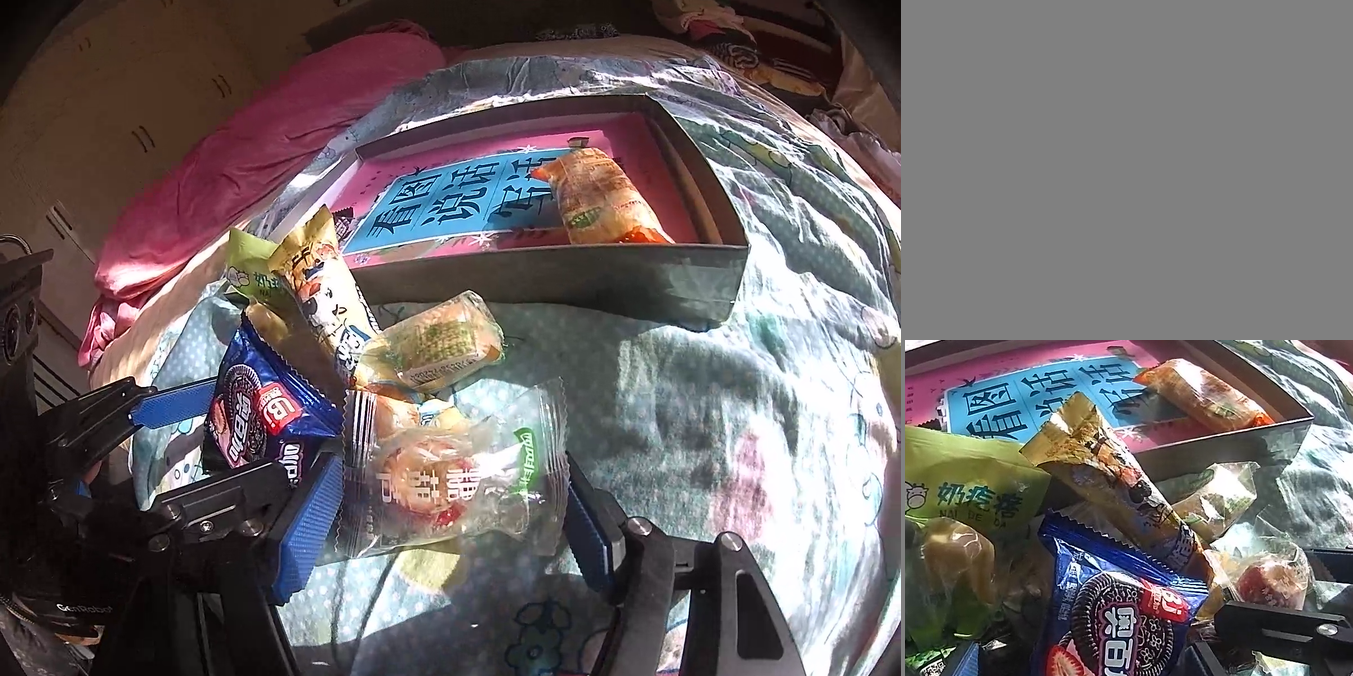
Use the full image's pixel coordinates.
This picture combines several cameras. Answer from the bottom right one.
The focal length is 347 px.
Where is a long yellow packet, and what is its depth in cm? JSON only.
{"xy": [1117, 485], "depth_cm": 12.7}
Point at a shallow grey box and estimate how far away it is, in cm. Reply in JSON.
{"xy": [1229, 441], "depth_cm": 17.5}
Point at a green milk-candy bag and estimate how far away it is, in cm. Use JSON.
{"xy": [948, 491], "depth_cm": 13.0}
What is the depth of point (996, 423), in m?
0.221
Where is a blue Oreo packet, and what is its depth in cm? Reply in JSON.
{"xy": [1111, 643], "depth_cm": 10.9}
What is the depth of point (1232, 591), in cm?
13.9
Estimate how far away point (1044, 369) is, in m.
0.265
